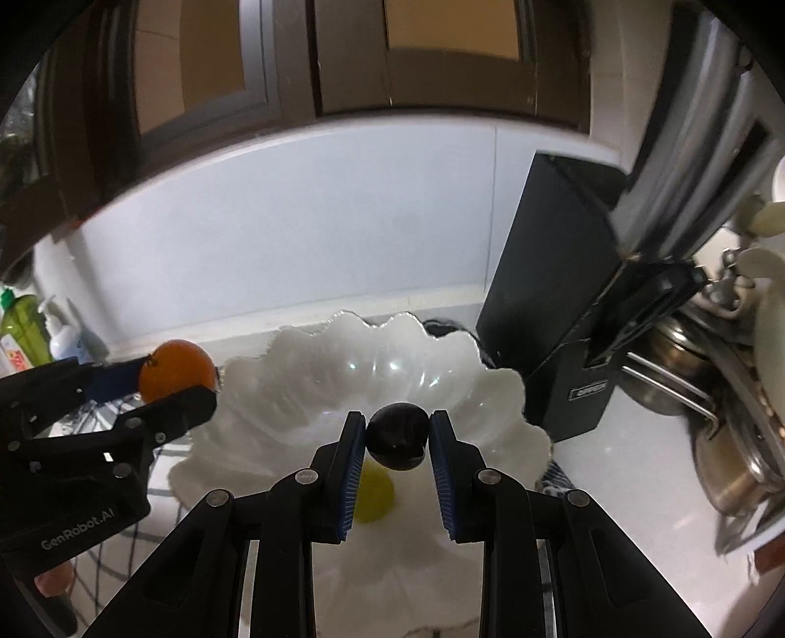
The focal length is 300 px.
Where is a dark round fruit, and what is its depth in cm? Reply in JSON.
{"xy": [397, 436], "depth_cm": 10.6}
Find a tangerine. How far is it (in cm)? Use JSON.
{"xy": [177, 368], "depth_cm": 11.3}
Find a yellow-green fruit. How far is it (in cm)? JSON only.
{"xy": [375, 493], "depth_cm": 18.5}
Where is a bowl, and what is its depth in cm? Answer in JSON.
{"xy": [294, 392], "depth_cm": 27.8}
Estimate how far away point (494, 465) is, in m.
0.205
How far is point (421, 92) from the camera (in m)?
0.250
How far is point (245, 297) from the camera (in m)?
0.315
